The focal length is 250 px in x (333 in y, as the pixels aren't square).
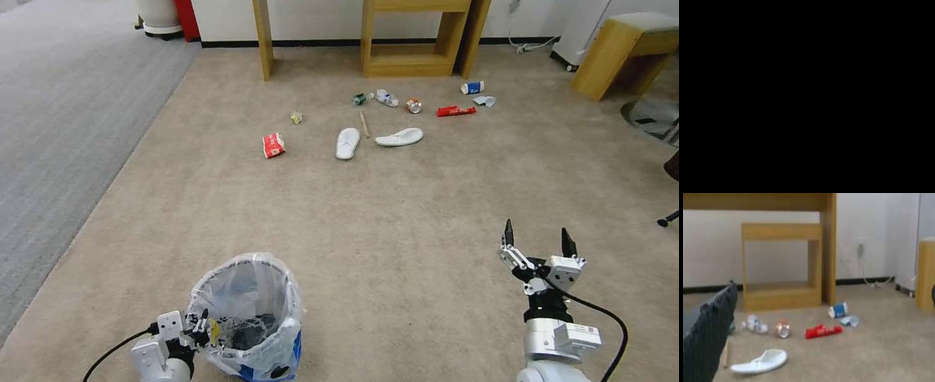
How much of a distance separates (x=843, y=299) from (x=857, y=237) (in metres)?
0.699

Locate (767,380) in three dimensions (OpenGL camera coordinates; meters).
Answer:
(-0.169, -0.286, -0.993)

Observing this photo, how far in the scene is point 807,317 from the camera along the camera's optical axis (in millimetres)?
1663

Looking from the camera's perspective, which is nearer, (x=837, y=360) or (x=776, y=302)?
(x=837, y=360)

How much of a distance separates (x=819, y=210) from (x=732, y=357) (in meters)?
1.239

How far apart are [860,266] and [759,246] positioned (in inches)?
41.07

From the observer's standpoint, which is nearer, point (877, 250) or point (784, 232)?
point (784, 232)

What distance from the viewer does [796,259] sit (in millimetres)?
2379

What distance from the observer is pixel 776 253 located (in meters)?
2.332

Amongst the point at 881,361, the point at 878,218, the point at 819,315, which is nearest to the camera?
the point at 881,361

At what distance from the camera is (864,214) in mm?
2512

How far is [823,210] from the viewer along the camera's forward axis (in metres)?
1.984

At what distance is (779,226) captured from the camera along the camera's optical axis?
5.717 ft

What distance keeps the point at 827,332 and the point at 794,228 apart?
2.209 ft

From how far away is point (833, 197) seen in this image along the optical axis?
1.763m

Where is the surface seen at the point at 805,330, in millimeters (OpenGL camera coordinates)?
(-24, -193, -1464)

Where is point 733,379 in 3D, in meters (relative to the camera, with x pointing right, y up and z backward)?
(-0.315, -0.285, -1.008)

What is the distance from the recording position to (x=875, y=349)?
1253mm

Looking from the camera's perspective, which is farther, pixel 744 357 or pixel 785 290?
pixel 785 290

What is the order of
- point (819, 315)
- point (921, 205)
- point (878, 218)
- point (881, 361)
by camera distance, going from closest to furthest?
point (881, 361), point (819, 315), point (921, 205), point (878, 218)

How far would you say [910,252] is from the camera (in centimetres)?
211.7

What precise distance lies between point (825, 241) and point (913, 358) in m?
1.006

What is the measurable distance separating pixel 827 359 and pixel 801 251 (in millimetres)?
1342
